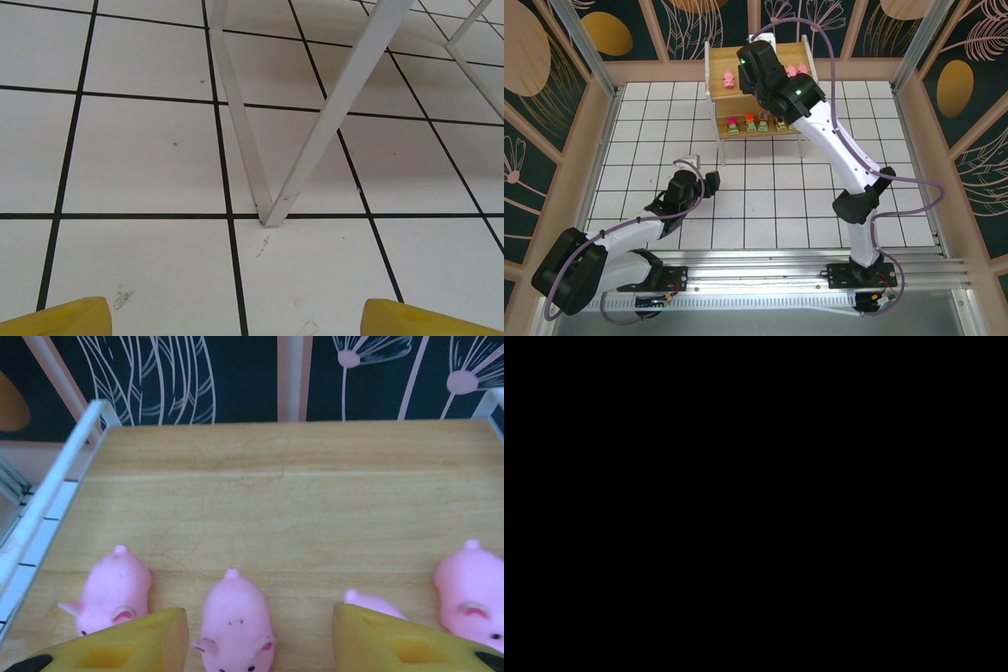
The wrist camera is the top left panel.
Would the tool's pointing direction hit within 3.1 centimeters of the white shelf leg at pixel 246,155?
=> yes
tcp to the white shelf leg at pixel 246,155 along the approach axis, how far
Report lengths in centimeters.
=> 15.8 centimeters
